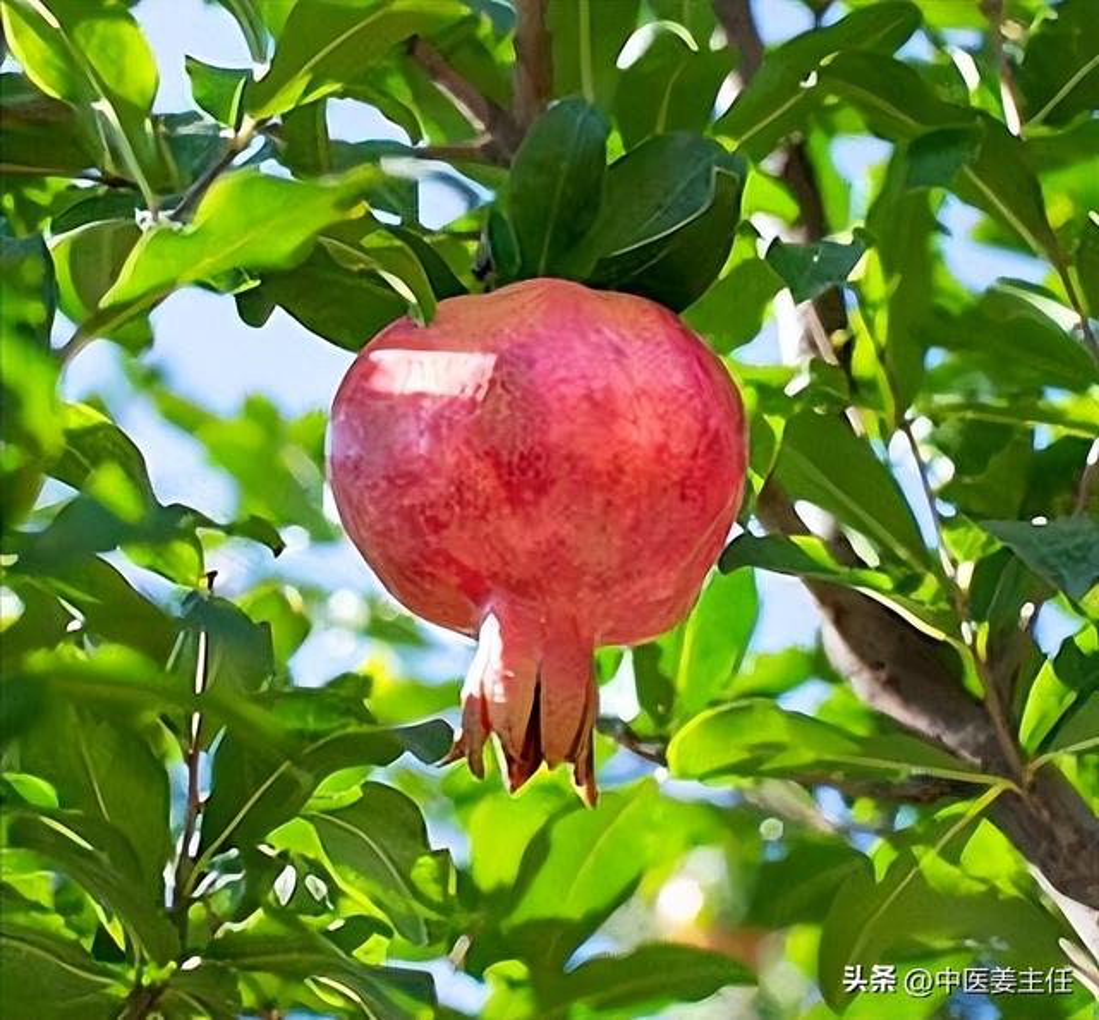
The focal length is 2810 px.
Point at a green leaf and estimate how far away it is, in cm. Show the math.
Position in the image: (799, 747)
Edge pixels: (672, 740), (991, 778)
Apparent size = sqrt((991 - 672)**2 + (778 - 740)**2) = 321 px
True size ~ 7.2 cm
Depth = focal length * true size / apparent size = 2810 * 7.2 / 321 = 63.0 cm
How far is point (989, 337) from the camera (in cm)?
70.1
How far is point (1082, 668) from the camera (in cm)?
65.1
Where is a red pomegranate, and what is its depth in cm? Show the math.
Position in the image: (541, 491)
Edge pixels: (516, 785), (541, 280)
Apparent size = sqrt((541 - 516)**2 + (785 - 280)**2) = 506 px
True size ~ 8.8 cm
Depth = focal length * true size / apparent size = 2810 * 8.8 / 506 = 48.9 cm
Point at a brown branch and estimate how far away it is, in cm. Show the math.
Position in the image: (469, 102)
Edge pixels: (411, 38), (514, 153)
Apparent size = sqrt((514 - 411)**2 + (153 - 38)**2) = 154 px
True size ~ 3.7 cm
Depth = focal length * true size / apparent size = 2810 * 3.7 / 154 = 67.5 cm
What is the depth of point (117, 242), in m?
0.555
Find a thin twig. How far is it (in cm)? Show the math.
Position in the image: (193, 792)
Edge pixels: (182, 940), (210, 572)
Apparent size = sqrt((210 - 182)**2 + (940 - 572)**2) = 369 px
True size ~ 8.0 cm
Depth = focal length * true size / apparent size = 2810 * 8.0 / 369 = 60.9 cm
